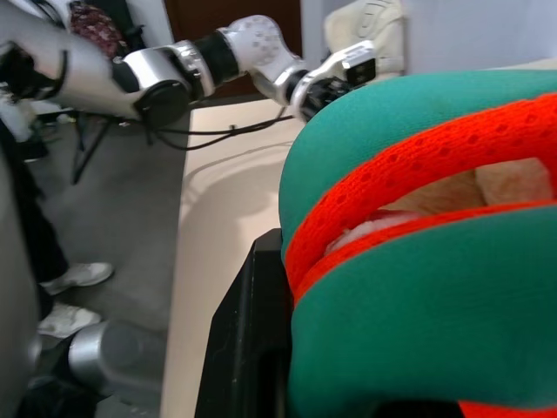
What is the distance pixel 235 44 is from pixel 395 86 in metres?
0.394

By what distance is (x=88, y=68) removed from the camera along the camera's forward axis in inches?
13.16

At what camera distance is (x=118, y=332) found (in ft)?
1.362

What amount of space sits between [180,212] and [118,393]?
0.221m

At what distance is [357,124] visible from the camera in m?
0.062

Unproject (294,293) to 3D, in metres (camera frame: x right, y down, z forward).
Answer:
(0.004, 0.016, 0.063)

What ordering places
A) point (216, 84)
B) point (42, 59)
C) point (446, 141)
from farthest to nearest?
point (216, 84) > point (42, 59) > point (446, 141)

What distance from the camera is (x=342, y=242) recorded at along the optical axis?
0.058 metres

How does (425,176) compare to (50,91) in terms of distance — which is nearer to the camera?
(425,176)

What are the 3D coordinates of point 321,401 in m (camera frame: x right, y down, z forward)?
(0.008, 0.032, 0.056)

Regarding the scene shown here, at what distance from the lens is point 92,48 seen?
0.345m

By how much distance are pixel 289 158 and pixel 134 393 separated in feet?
1.444

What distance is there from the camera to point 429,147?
55 millimetres

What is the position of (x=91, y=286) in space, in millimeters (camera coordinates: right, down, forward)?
(-585, 249, 1091)

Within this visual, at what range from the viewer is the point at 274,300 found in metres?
0.064

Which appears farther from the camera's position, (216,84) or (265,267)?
(216,84)

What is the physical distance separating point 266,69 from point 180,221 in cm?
22.2

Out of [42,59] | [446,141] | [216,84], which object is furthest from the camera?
[216,84]

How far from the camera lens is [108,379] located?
0.378 meters

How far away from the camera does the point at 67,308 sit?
0.982 meters

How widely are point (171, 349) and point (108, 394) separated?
0.135 metres

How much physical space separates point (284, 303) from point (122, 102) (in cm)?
36.9

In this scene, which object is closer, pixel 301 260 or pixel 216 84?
pixel 301 260
